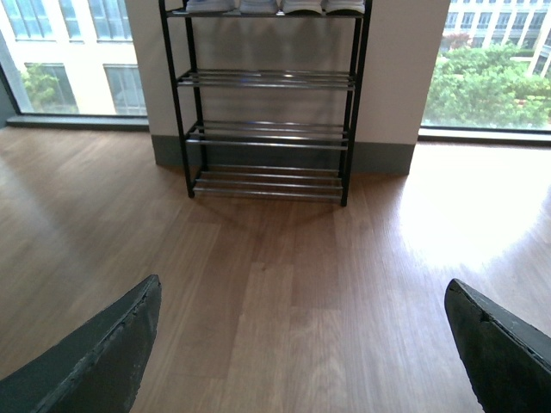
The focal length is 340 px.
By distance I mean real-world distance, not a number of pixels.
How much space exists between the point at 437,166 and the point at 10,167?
1.703m

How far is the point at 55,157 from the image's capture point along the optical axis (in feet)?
4.758

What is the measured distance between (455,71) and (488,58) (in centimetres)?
12.4

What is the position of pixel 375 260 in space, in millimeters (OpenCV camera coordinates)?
(253, 126, 869)

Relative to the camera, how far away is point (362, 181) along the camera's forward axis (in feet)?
4.070

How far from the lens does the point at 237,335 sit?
27.08 inches

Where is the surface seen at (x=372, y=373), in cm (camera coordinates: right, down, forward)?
(17.4, 29.4, 61.4)

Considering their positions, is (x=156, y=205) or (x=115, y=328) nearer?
(x=115, y=328)

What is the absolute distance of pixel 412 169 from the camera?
131.7 centimetres

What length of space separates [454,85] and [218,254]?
4.058 feet

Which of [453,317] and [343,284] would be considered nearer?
[453,317]

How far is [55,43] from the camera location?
1549mm

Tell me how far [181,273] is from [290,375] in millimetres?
369

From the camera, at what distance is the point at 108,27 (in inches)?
58.29

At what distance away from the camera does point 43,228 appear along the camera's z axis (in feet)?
3.260

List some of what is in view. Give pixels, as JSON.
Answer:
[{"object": "shoe rack", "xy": [266, 79]}, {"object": "grey skirting board", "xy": [378, 158]}]

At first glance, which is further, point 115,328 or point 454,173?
point 454,173

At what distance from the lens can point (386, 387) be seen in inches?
23.30
